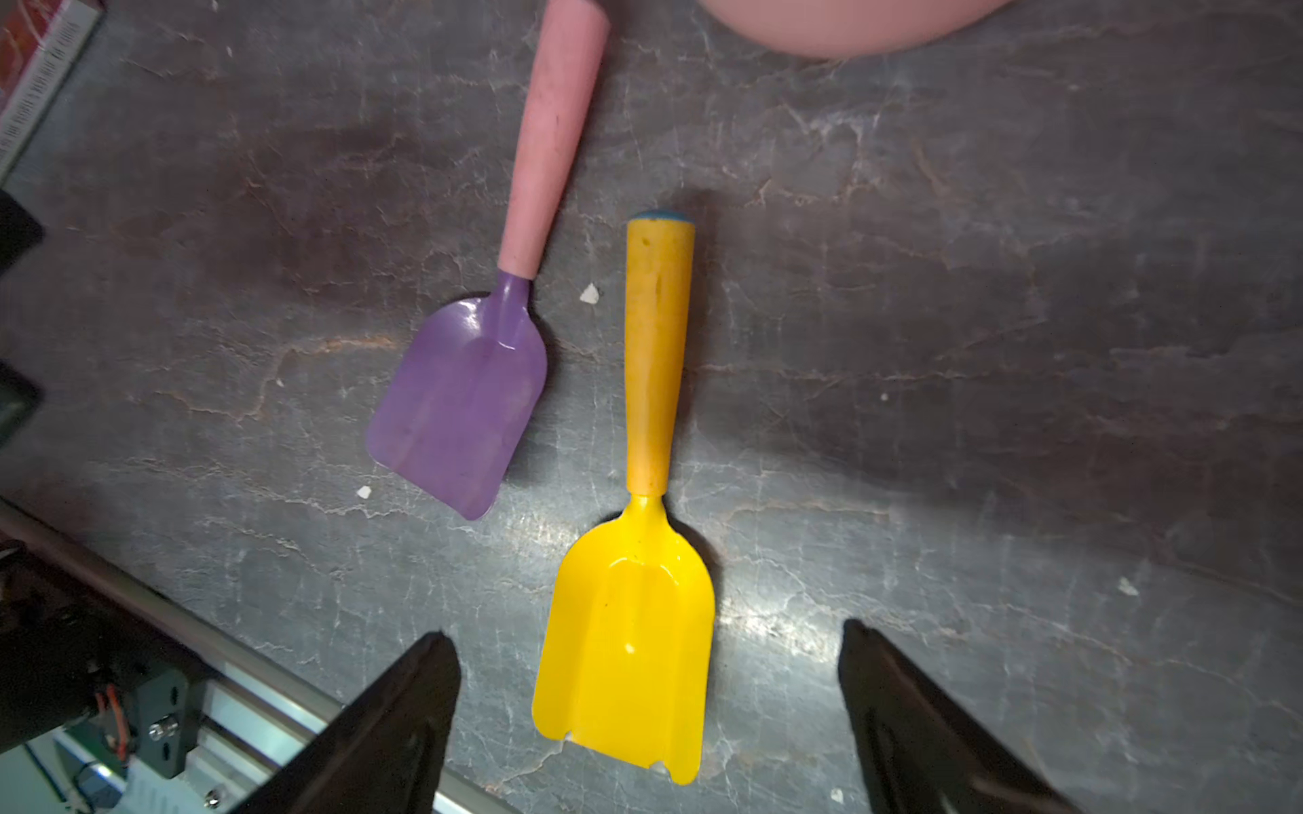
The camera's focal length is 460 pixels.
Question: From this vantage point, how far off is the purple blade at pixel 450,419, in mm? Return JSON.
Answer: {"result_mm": 214}

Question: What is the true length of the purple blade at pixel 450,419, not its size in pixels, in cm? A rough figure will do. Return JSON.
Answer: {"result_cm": 10}

